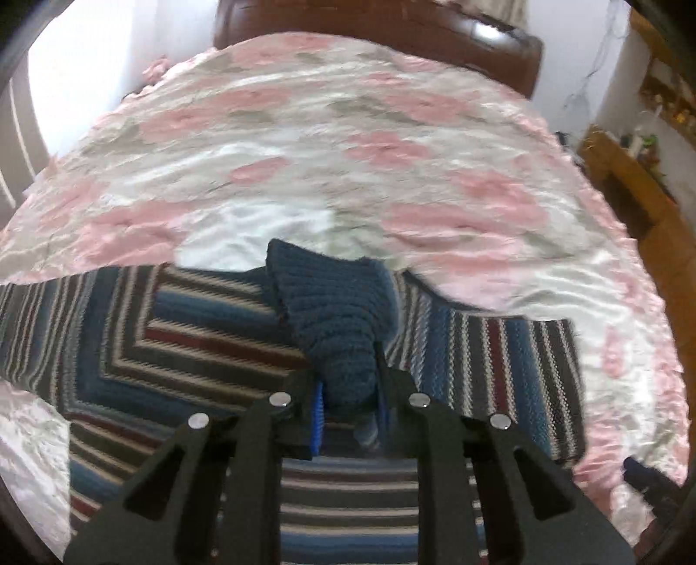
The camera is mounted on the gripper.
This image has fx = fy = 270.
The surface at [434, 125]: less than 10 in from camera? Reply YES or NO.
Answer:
NO.
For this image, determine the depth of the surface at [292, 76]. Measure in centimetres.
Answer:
63
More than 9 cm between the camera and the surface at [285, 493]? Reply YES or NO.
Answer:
YES.
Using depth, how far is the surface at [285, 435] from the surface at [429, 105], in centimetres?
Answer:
84
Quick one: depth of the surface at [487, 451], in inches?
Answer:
2
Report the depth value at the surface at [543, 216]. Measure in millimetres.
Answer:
409
